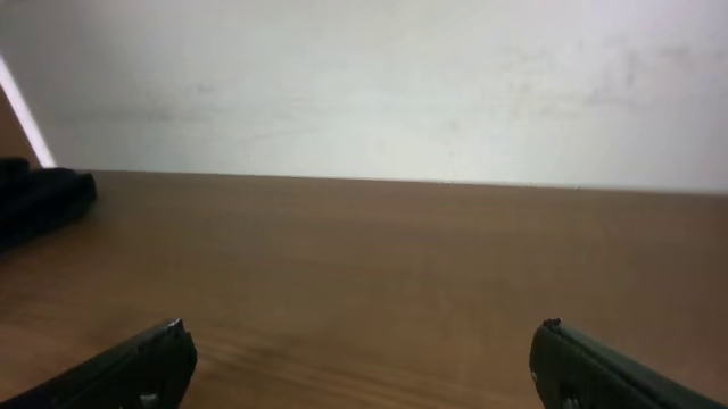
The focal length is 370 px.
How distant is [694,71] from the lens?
0.472 m

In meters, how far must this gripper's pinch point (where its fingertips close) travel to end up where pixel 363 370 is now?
0.235

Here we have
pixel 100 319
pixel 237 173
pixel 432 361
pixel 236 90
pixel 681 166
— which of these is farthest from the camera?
pixel 237 173

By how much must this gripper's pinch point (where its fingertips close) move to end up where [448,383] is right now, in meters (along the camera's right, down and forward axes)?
(0.068, 0.105, 0.190)

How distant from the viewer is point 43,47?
748 millimetres

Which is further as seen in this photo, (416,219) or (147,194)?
(147,194)

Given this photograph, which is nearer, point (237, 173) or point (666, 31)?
point (666, 31)

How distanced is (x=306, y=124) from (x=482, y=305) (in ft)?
1.458

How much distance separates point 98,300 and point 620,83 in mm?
721

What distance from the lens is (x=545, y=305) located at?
35.1 cm

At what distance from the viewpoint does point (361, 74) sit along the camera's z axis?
0.596 meters

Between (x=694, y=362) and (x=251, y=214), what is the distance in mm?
536

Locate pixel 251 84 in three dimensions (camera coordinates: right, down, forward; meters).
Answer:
(-0.194, -0.211, 0.657)

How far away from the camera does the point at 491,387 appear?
0.907ft

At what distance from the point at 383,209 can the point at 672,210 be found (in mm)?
381

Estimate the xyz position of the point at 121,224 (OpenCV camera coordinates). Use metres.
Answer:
(-0.390, 0.035, 0.597)

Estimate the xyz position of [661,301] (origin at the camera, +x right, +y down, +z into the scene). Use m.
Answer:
(0.279, 0.092, 0.339)

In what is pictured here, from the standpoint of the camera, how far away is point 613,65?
494 mm

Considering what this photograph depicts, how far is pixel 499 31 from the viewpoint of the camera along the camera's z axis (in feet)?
1.689

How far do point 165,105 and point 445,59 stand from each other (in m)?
0.545

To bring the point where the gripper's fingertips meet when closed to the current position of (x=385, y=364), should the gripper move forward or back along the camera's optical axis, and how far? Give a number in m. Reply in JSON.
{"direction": "forward", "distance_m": 0.214}

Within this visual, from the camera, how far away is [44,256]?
52.9 centimetres

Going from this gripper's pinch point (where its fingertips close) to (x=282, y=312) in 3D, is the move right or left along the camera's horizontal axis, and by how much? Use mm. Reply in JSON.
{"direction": "left", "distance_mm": 80}

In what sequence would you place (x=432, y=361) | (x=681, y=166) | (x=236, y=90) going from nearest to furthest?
(x=432, y=361)
(x=681, y=166)
(x=236, y=90)

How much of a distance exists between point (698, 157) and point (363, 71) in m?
0.499

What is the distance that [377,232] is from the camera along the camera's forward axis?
500mm

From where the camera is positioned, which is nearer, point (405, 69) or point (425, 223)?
point (425, 223)
